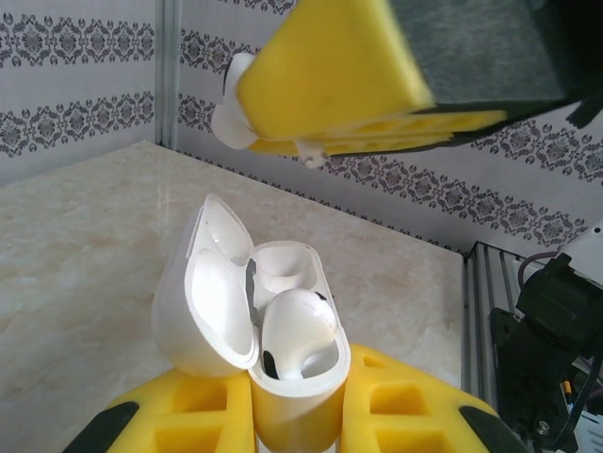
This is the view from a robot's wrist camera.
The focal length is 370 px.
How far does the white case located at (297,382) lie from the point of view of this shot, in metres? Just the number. 0.070
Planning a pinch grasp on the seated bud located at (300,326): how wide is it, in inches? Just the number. 0.5
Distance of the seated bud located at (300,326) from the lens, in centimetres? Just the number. 7.2
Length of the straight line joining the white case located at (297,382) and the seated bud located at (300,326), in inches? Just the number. 0.4
